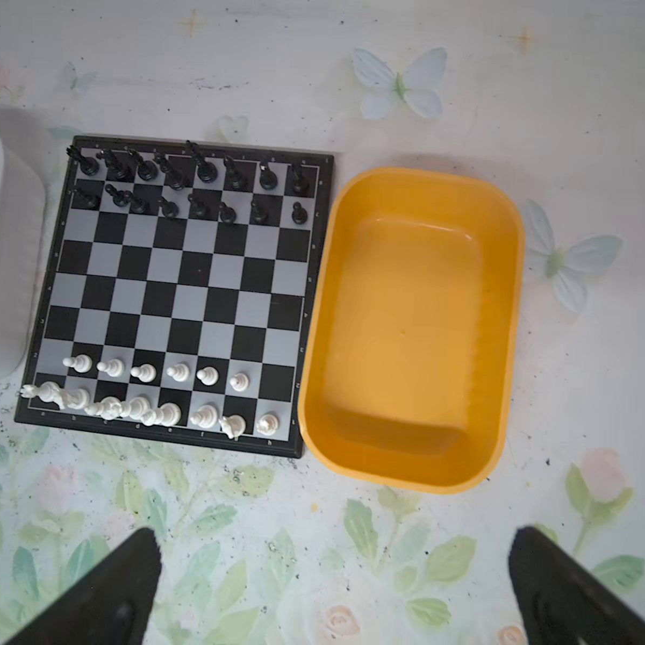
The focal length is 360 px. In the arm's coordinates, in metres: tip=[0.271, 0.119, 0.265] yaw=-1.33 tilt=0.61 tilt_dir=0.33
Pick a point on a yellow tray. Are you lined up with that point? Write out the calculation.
Yellow tray: at (513, 312)
Where the gripper would land if lowered straight down: (348, 437)
Error right in the image ~ 0.134 m
Error up in the image ~ 0.098 m
Image right, in the arm's axes = (cos(yaw), sin(yaw)) = (cos(-1.33), sin(-1.33)) = (0.238, -0.971)
Image up, in the arm's axes = (-sin(yaw), cos(yaw)) = (0.971, 0.238)
Move = error right * image right + error up * image up = 0.134 * (0.238, -0.971) + 0.098 * (0.971, 0.238) = (0.127, -0.107) m
New position = tip + move = (0.271, 0.119) + (0.127, -0.107) = (0.398, 0.012) m
Length of the move = sqrt(0.127**2 + (-0.107)**2) = 0.166 m
Lined up (within 0.02 m)? 0.166 >= 0.02, so no
